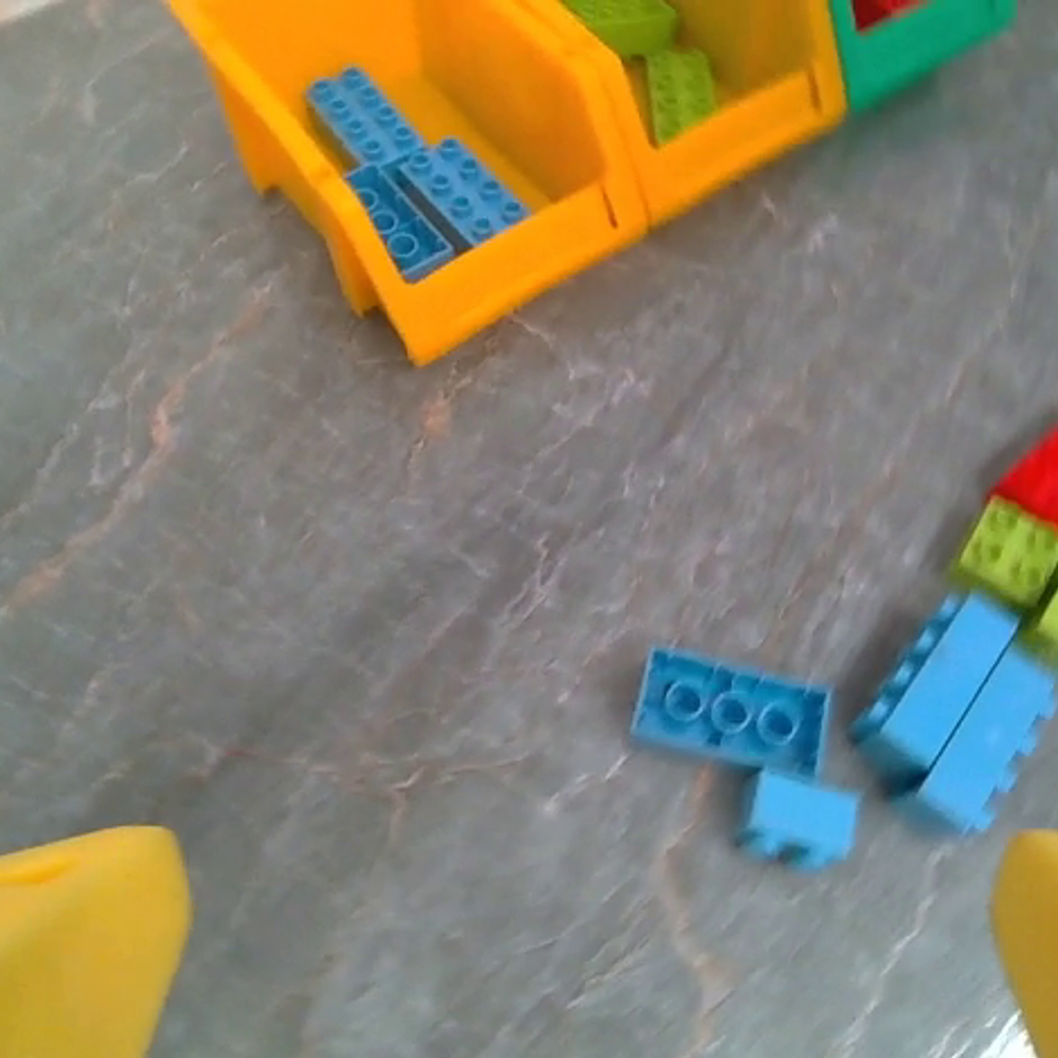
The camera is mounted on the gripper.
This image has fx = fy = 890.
Operator: the blue brick seen at (703, 707) how wide
Write numbers in words.
Robot: three centimetres
Operator: How broad is the blue lego seen at (798, 820)? Write numbers in words.
Robot: three centimetres
Operator: Tell me how far into the scene the orange bin seen at (482, 73) sits, measured from the camera. Write numbers in words.
Robot: forty centimetres
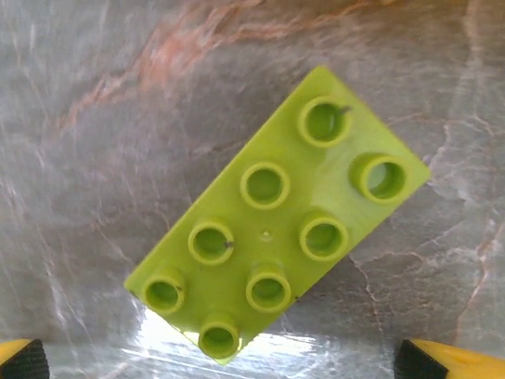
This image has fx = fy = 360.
Operator: the lime green lego seen at (323, 172) how wide
Write numbers in words.
Robot: three centimetres
Operator: Tell me how far into the scene the lime green lego seen at (323, 172) sits, measured from the camera. Write numbers in words.
Robot: seven centimetres
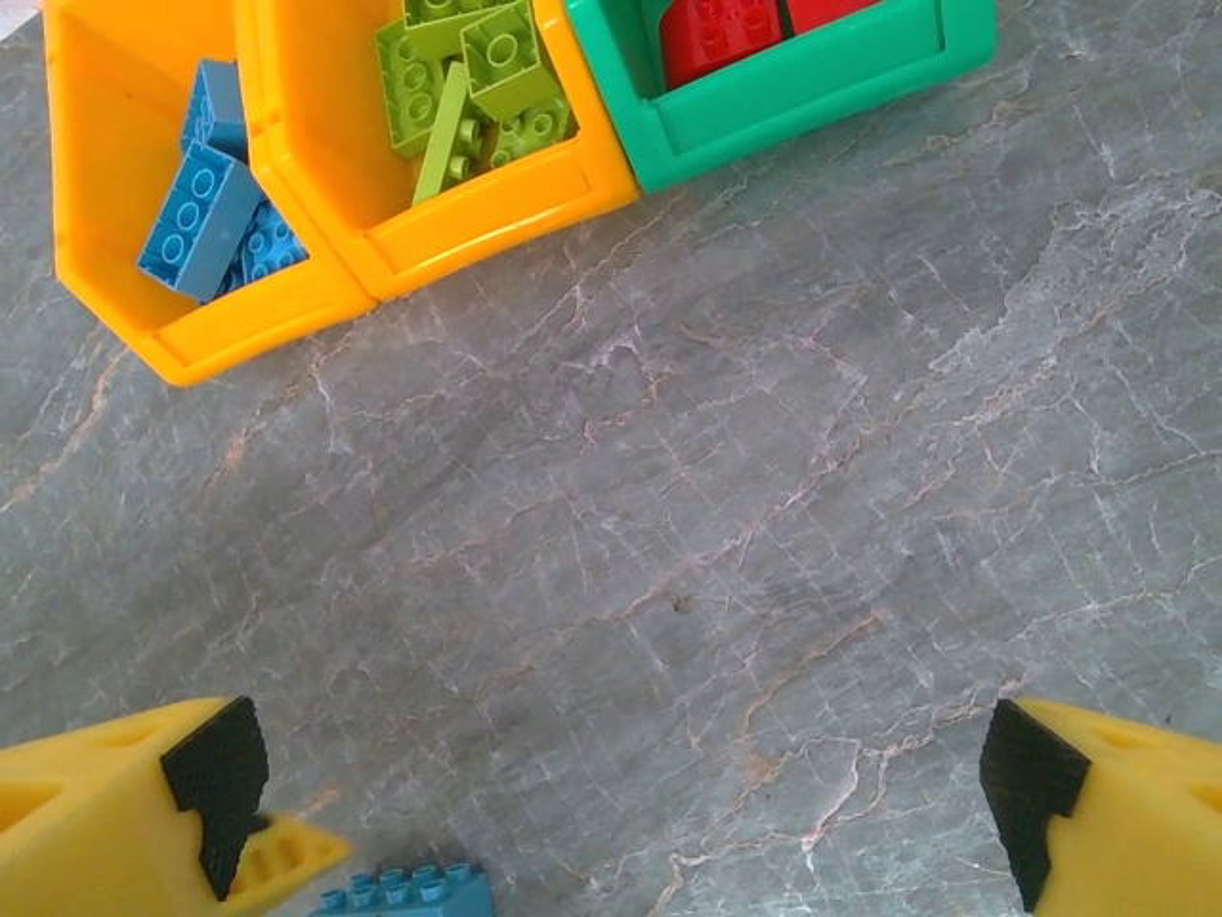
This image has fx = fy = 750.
Operator: Tell me how far into the scene the blue lego seen at (188, 253) sits, measured from the camera. Write numbers in words.
Robot: thirty-three centimetres
